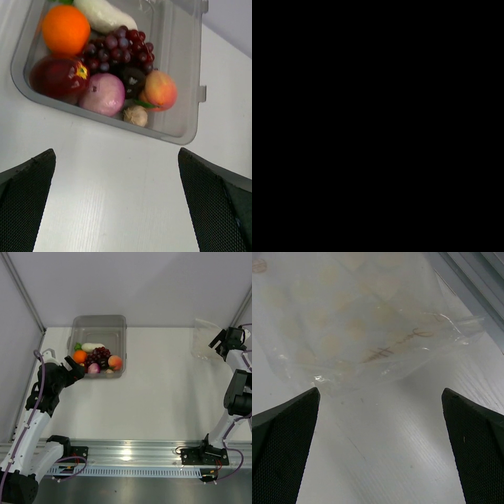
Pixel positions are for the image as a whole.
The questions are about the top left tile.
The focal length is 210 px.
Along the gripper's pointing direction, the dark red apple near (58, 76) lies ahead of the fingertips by 13.9 cm.
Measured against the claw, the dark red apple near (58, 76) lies left.
